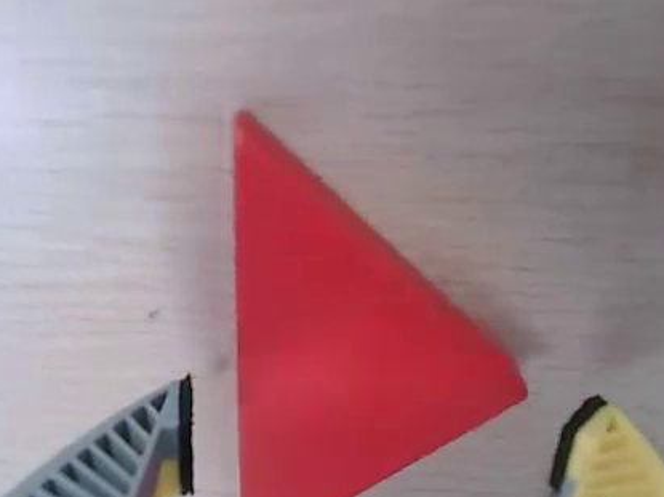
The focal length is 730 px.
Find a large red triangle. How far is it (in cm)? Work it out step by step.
Pixel: (335, 353)
Edge pixels: (235, 334), (488, 330)
Size in the image = sqrt((488 - 235)**2 + (334 - 330)**2) = 253 px
Real size ~ 4.0 cm
Depth = focal length * real size / size in the image = 730 * 4.0 / 253 = 11.5 cm
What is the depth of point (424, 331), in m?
0.109
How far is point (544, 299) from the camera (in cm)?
11.7
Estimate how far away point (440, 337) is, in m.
0.110
